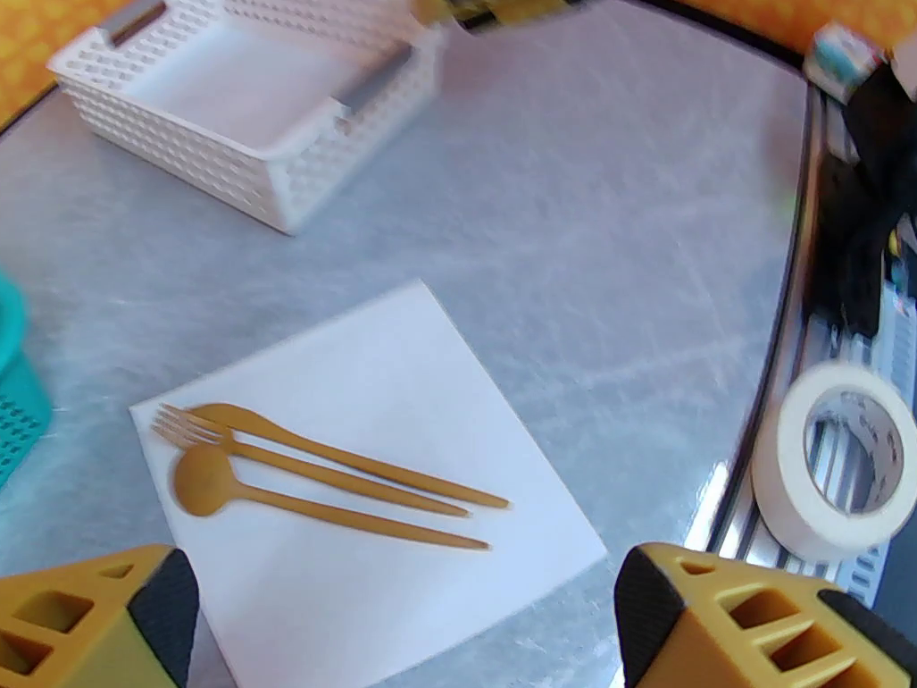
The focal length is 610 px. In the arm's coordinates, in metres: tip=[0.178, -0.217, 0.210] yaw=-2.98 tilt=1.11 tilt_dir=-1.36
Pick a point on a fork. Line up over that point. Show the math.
Fork: at (226, 441)
Spot straight below the gripper: (402, 613)
Offset right in the picture ~ -0.096 m
Offset up in the picture ~ 0.097 m
Picture right, in the arm's axes = (cos(yaw), sin(yaw)) = (cos(-2.98), sin(-2.98)) = (-0.987, -0.161)
Picture up, in the arm's axes = (-sin(yaw), cos(yaw)) = (0.161, -0.987)
Move = offset right * picture right + offset up * picture up = -0.096 * (-0.987, -0.161) + 0.097 * (0.161, -0.987) = (0.110, -0.080) m
Target = tip + move = (0.178, -0.217) + (0.110, -0.080) = (0.288, -0.297) m
Length of the move = sqrt(0.110**2 + (-0.080)**2) = 0.136 m
Lined up to begin with (within 0.02 m)? 0.136 >= 0.02, so no
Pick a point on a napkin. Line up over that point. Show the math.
Napkin: at (387, 368)
Spot straight below the gripper: (402, 613)
Offset right in the picture ~ -0.004 m
Offset up in the picture ~ 0.139 m
Picture right, in the arm's axes = (cos(yaw), sin(yaw)) = (cos(-2.98), sin(-2.98)) = (-0.987, -0.161)
Picture up, in the arm's axes = (-sin(yaw), cos(yaw)) = (0.161, -0.987)
Move = offset right * picture right + offset up * picture up = -0.004 * (-0.987, -0.161) + 0.139 * (0.161, -0.987) = (0.026, -0.137) m
Target = tip + move = (0.178, -0.217) + (0.026, -0.137) = (0.204, -0.354) m
Length of the move = sqrt(0.026**2 + (-0.137)**2) = 0.139 m
Lined up to begin with (within 0.02 m)? 0.139 >= 0.02, so no
